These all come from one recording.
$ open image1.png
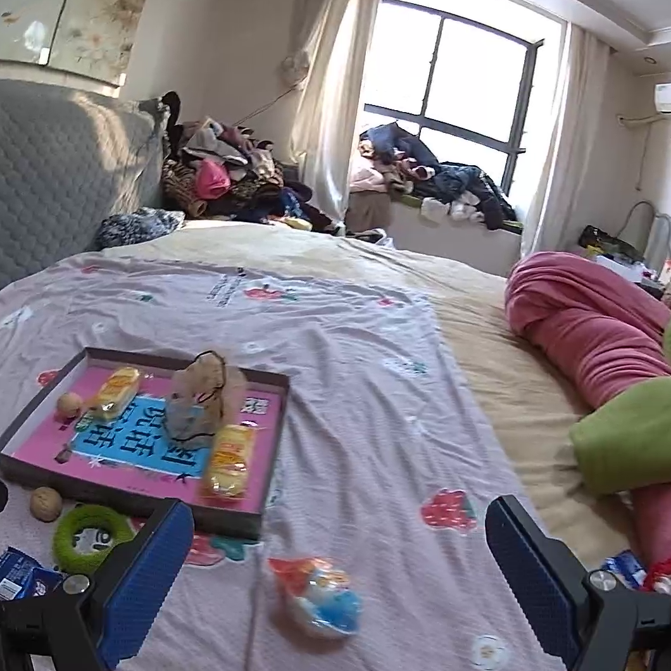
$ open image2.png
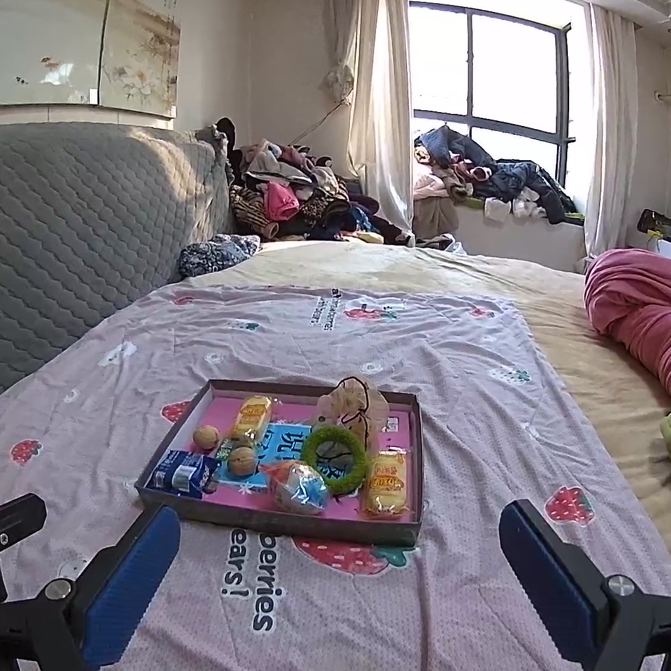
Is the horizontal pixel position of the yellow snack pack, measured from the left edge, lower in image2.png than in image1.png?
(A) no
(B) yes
(A) no
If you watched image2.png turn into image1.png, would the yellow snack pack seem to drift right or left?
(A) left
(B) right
(A) left
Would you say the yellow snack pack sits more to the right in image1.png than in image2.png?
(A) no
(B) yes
(A) no
